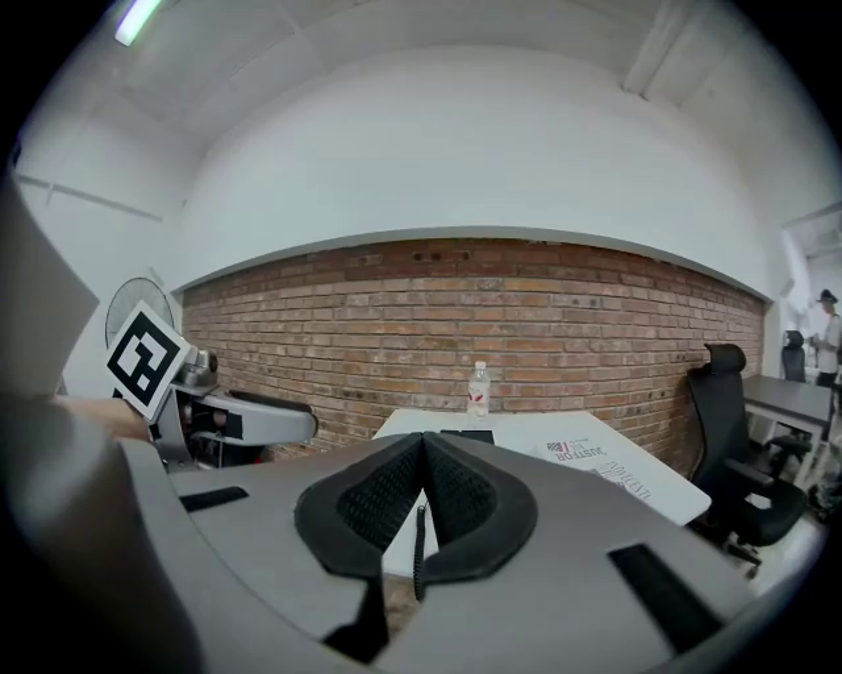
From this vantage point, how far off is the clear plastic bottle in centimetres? 59.8cm
